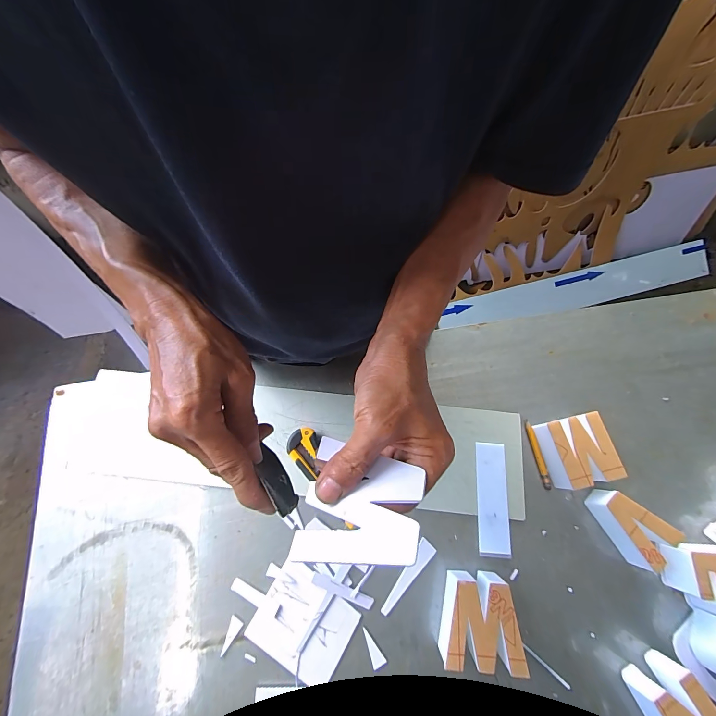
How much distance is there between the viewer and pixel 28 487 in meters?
1.146

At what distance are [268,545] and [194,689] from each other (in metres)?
0.159

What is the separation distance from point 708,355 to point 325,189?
62.1 centimetres

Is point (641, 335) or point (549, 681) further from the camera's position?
point (641, 335)

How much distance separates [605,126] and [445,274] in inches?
5.39

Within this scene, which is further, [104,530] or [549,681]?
[104,530]

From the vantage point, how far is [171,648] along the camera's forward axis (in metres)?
0.379

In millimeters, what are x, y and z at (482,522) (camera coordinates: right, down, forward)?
(160, 211, 419)

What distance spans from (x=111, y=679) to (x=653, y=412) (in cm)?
76.6

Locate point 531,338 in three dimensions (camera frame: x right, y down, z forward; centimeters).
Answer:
(26.7, -3.1, 50.3)

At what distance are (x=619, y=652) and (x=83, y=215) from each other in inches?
28.48

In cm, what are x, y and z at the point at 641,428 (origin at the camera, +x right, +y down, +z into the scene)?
(40.1, 9.9, 46.2)

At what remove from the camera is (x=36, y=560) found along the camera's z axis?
1.328 feet

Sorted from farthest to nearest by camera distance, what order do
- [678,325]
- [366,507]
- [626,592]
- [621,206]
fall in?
[621,206], [678,325], [626,592], [366,507]

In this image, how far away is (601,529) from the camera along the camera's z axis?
41.8cm

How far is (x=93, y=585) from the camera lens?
397mm

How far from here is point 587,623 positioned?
39.3cm

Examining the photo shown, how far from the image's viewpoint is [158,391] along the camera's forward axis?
0.217 m

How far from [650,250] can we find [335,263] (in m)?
1.702

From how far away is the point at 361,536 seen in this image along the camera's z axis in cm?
20.8

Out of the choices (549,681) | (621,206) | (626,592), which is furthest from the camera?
(621,206)

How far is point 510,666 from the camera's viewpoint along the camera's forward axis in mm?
340

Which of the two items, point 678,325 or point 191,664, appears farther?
point 678,325
